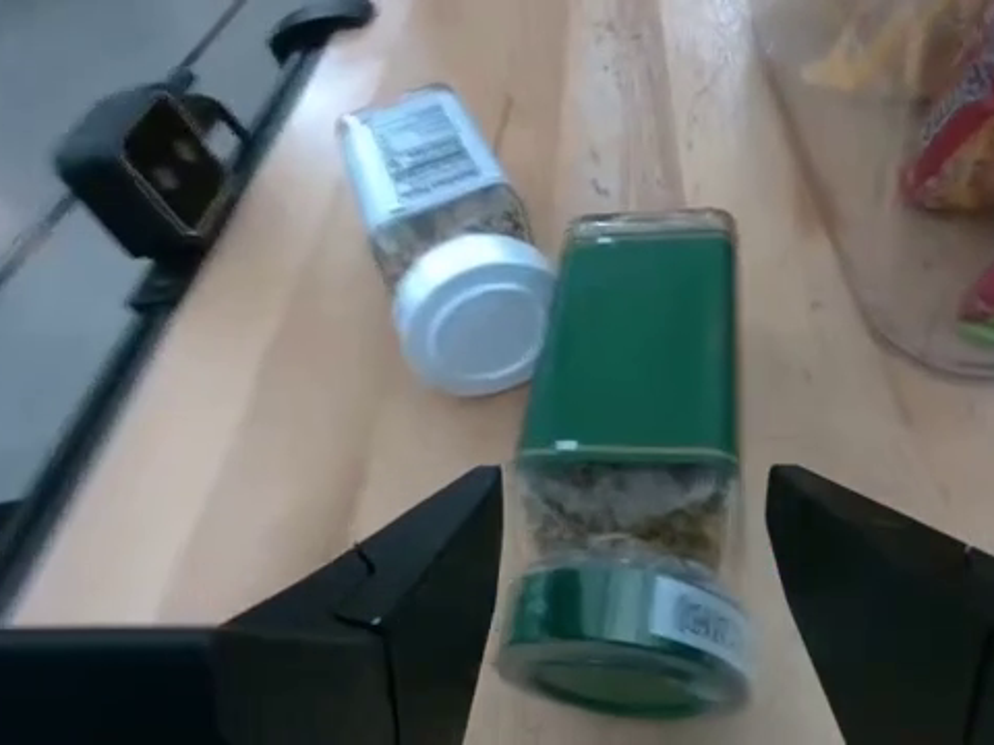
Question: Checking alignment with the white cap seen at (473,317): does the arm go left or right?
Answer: Left.

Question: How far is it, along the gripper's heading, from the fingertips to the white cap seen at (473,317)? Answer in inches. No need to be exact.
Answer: 3 inches.

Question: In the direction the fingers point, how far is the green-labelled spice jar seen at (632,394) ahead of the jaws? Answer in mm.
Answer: 20 millimetres.

